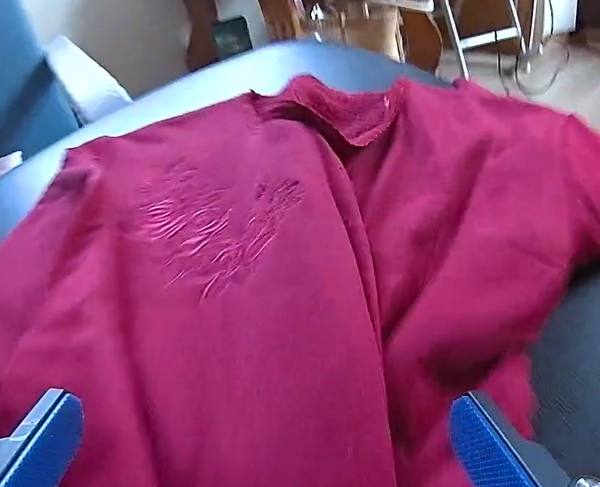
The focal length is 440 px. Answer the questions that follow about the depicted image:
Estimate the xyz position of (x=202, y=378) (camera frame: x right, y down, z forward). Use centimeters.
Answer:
(-3.9, 5.4, 16.8)

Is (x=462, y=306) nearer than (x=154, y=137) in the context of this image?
Yes

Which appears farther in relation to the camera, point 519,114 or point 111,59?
point 111,59

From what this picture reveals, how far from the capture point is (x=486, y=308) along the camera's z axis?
16.7 cm

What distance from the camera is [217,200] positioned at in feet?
0.822

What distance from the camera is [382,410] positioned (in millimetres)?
136

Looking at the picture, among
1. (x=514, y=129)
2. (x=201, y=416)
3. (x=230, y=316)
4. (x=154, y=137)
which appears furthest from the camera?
(x=154, y=137)

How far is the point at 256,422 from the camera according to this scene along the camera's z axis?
14.4 cm

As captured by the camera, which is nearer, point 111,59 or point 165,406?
point 165,406

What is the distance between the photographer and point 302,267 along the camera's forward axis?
18.5 cm

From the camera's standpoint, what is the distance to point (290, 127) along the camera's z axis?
0.869 ft

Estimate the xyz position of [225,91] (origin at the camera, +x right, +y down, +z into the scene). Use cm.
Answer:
(-7.3, -15.4, 42.5)

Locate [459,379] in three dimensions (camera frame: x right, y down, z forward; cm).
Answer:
(6.3, 5.2, 15.9)

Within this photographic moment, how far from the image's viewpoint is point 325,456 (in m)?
0.130

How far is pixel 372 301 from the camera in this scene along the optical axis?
0.171 metres

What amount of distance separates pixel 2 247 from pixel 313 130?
0.728ft

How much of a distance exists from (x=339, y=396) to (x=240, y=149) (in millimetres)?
187

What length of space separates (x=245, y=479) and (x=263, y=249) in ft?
0.343

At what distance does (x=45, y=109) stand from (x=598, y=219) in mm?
929

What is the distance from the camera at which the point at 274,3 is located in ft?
2.547

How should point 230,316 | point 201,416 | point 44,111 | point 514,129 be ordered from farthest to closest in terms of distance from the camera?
point 44,111 → point 514,129 → point 230,316 → point 201,416

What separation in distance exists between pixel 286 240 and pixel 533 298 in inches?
4.41

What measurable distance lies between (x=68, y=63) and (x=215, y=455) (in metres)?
0.717
